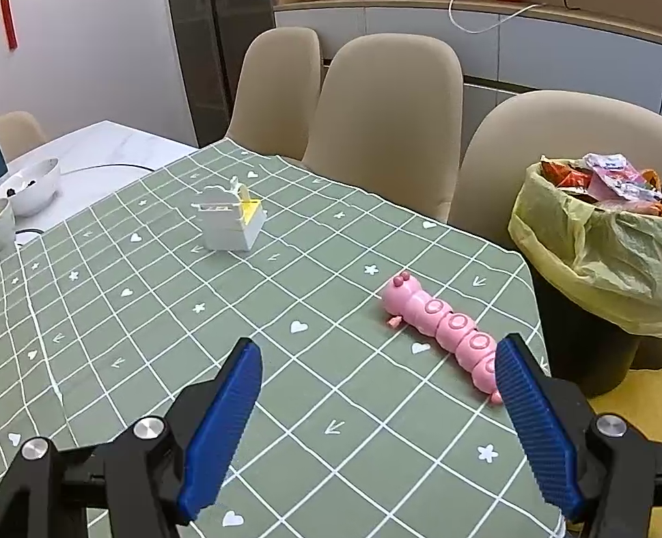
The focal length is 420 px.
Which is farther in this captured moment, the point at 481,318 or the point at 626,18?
the point at 626,18

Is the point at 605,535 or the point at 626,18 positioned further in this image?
the point at 626,18

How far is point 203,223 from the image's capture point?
1.492 ft

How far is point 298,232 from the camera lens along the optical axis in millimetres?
483

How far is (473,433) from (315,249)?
0.258 m

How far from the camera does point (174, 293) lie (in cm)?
42.3

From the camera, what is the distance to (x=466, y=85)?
3.194 ft

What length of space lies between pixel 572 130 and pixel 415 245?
29.4cm

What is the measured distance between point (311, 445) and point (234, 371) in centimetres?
20.4

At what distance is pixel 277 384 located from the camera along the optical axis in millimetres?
324

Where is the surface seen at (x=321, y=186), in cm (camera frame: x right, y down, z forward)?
(-1.4, -11.2, 56.3)

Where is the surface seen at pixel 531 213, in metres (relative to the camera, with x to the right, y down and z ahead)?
(0.221, -0.060, 0.423)

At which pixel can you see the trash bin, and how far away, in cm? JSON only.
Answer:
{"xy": [607, 271], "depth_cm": 34.6}

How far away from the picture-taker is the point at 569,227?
0.366 m

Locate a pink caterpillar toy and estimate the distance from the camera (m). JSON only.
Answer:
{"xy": [443, 332], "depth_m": 0.319}

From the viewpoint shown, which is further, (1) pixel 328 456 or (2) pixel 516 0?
(2) pixel 516 0

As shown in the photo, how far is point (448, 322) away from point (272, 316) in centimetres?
15.9

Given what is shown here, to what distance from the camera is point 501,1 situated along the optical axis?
0.909m

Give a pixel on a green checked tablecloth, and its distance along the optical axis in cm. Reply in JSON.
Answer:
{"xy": [142, 325], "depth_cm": 39.1}

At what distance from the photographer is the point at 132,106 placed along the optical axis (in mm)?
1848

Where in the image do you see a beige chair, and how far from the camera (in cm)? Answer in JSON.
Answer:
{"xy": [579, 127], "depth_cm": 48.1}
